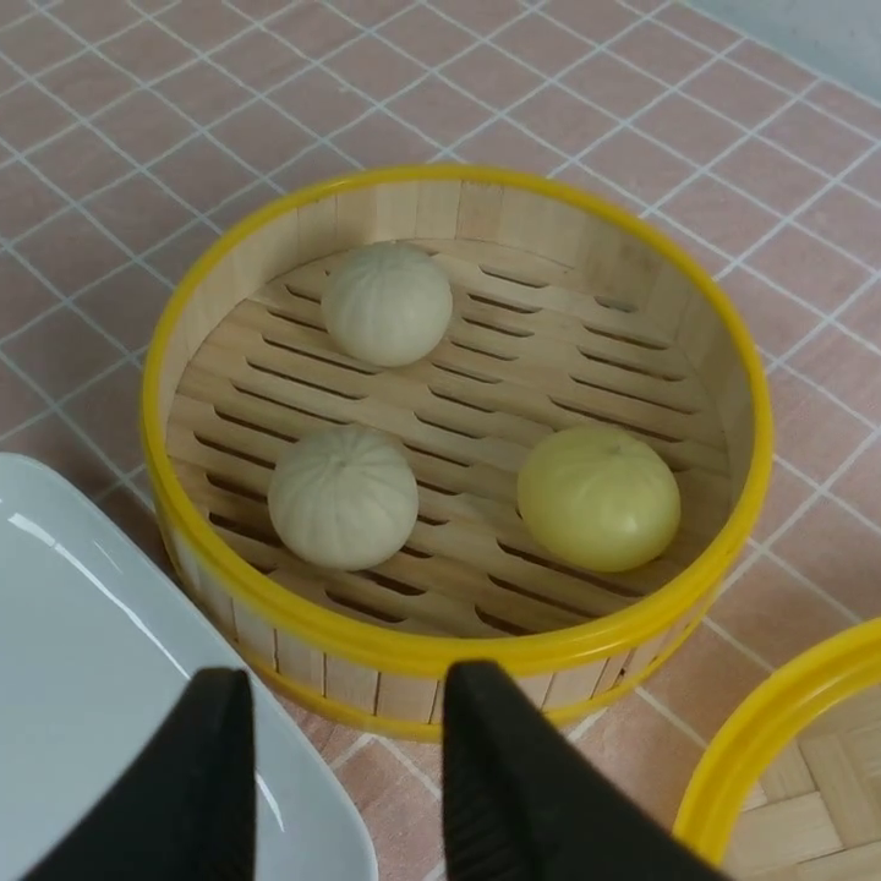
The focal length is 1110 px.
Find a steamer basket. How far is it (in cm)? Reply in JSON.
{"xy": [598, 338], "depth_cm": 46.0}
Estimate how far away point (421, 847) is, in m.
0.369
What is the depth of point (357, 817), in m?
0.348
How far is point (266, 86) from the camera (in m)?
0.614
